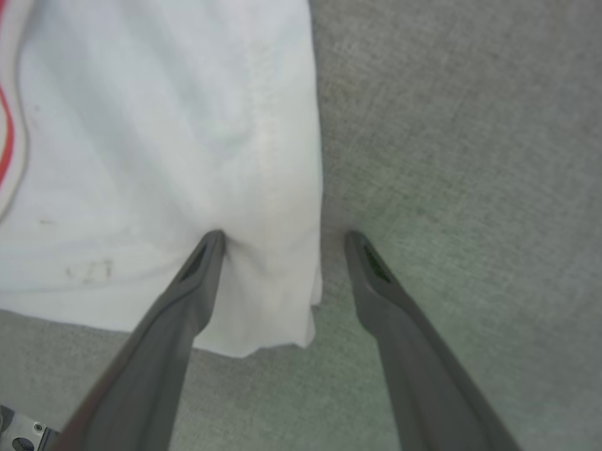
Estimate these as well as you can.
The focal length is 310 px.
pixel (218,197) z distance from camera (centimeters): 9
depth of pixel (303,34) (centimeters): 8
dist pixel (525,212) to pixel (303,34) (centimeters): 9
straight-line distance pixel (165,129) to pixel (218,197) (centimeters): 3
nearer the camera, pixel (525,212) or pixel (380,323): pixel (380,323)
